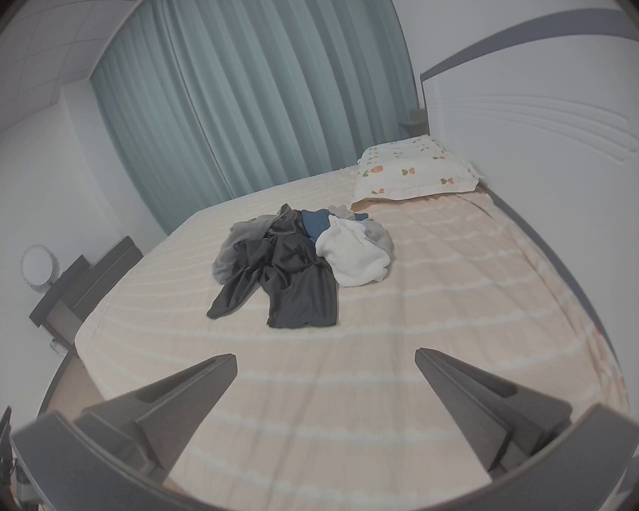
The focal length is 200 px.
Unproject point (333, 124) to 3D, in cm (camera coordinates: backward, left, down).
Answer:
(-126.7, -9.8, -95.2)

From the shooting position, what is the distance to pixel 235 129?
1.39 meters

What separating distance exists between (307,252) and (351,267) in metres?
0.11

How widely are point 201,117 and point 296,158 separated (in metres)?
0.96

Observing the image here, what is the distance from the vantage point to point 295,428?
212 mm

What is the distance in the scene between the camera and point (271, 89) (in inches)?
45.49

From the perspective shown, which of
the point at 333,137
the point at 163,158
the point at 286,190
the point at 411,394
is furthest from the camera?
the point at 163,158

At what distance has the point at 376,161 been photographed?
2.378 feet

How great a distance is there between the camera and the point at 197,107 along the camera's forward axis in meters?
1.28

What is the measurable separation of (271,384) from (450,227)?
0.52 m

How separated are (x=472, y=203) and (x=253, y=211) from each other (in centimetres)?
96.1

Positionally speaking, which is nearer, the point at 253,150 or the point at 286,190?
the point at 286,190

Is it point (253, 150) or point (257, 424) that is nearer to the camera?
point (257, 424)

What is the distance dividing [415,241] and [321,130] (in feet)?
4.13

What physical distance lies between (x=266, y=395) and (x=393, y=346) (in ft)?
0.69

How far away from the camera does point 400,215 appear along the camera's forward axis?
541mm

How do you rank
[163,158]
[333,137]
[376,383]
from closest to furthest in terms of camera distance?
[376,383]
[333,137]
[163,158]

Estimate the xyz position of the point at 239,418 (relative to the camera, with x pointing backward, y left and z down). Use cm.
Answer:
(-23.8, 12.6, 25.3)

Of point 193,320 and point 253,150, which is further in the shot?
point 253,150

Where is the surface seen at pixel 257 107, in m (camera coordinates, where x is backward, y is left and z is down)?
(-1.252, 0.481, -1.136)

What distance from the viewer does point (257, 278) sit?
48.8 centimetres

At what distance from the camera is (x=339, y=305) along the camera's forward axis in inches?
14.40

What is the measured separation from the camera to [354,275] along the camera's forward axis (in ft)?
1.26
